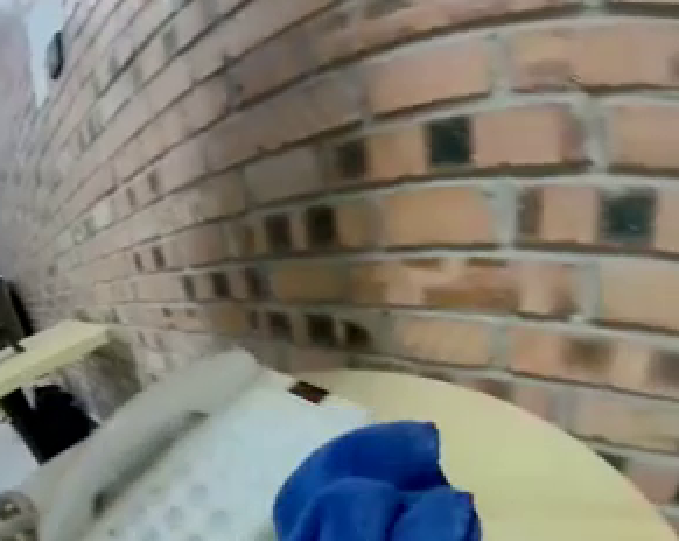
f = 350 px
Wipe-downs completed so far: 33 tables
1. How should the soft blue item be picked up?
Pinch a raised fold and lift
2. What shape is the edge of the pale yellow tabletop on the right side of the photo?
Curved, like part of a circle
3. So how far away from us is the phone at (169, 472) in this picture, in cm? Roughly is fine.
19
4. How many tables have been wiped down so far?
33 tables have been wiped down so far.
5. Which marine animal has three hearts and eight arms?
An octopus
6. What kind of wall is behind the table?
A brick wall
